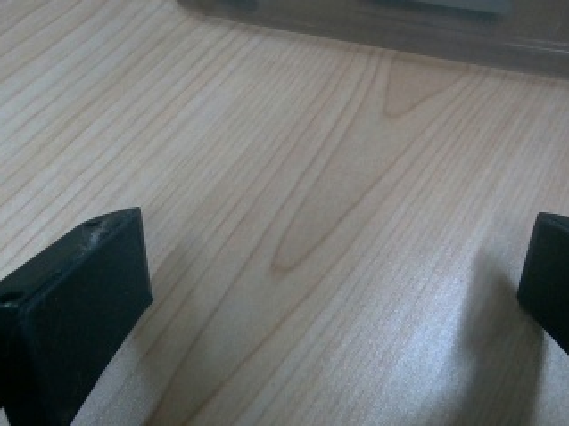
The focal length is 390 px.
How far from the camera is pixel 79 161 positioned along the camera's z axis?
0.374ft

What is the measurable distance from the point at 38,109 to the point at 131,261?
7.6 cm

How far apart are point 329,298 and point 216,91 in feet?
0.241

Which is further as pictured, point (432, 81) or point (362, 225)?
point (432, 81)

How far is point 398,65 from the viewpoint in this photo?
12.7cm

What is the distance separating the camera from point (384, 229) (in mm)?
102

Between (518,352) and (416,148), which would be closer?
(518,352)

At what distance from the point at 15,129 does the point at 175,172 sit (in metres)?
0.053

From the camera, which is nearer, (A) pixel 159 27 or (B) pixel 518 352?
(B) pixel 518 352

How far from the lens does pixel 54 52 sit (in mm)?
133

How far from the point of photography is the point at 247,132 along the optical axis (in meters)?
0.116

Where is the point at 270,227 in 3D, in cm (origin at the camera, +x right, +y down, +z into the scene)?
(-0.4, 0.4, 10.4)

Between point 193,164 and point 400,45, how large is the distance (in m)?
0.081

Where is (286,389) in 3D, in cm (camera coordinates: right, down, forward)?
(0.0, 4.0, 8.7)

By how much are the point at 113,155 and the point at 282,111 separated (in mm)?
52

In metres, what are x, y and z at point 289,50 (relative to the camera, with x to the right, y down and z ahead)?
(0.002, -0.055, 0.130)

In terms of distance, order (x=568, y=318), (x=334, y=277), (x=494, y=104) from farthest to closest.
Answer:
1. (x=494, y=104)
2. (x=334, y=277)
3. (x=568, y=318)

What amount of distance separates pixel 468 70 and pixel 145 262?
4.52 inches

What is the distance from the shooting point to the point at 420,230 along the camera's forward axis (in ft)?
0.334

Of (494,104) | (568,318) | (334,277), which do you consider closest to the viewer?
(568,318)

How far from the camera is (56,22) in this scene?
0.139m

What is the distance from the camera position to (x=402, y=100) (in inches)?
4.73

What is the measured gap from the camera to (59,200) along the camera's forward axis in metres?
0.109
